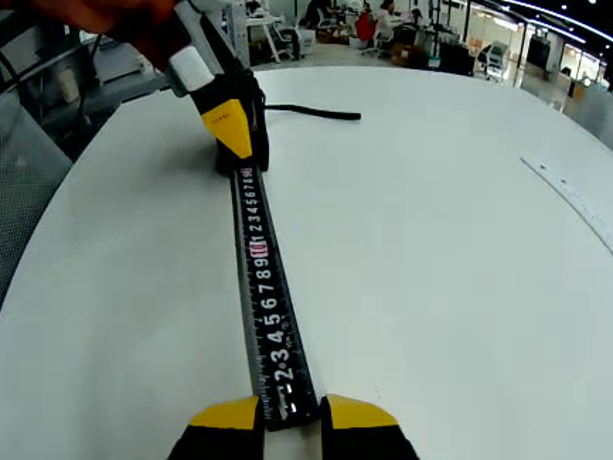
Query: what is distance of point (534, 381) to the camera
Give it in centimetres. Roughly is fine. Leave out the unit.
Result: 12
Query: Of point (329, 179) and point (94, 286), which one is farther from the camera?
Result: point (329, 179)
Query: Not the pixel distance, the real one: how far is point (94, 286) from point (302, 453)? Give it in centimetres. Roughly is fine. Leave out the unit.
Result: 17
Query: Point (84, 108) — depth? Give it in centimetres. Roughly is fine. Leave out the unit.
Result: 81
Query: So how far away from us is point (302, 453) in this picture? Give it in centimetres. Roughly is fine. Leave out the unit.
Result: 10
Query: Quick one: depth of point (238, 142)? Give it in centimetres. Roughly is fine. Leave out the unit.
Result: 22
